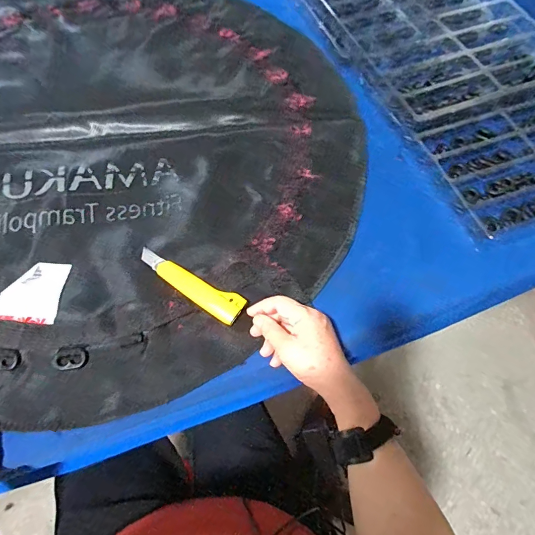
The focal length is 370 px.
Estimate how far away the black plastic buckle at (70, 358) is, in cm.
46.7
